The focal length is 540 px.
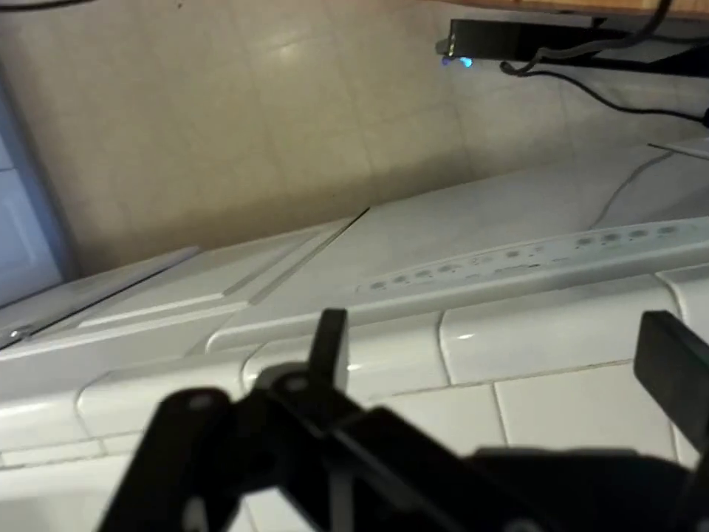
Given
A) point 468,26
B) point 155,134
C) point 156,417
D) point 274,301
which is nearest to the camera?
point 156,417

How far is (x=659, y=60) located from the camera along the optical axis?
102.6 centimetres

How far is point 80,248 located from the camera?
155.4 cm

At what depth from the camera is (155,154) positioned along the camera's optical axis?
1425 mm

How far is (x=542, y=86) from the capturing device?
1157 millimetres

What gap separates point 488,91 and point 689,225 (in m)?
0.834

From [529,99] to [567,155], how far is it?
15.0cm

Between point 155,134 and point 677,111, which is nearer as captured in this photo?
point 677,111

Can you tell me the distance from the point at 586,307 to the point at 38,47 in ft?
5.054

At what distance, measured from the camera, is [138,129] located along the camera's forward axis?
1.419 meters

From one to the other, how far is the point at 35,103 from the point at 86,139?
0.159 m

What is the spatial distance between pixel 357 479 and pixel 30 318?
0.970 m

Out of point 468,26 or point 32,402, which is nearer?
point 32,402

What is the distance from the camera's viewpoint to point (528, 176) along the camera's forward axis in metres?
1.066

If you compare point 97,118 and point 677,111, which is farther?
point 97,118

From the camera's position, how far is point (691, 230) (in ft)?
1.370

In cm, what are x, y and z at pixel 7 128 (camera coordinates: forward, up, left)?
(141.9, 34.3, 86.1)

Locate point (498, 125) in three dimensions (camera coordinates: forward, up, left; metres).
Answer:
(1.202, 0.316, -0.326)

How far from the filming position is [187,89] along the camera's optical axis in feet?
4.466

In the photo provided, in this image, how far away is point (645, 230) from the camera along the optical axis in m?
0.456

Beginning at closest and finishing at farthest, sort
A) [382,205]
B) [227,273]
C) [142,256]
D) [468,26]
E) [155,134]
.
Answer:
[227,273] < [468,26] < [382,205] < [155,134] < [142,256]

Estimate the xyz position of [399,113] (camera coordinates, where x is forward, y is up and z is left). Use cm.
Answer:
(125.1, 35.4, -10.5)

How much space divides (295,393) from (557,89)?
1.205 m
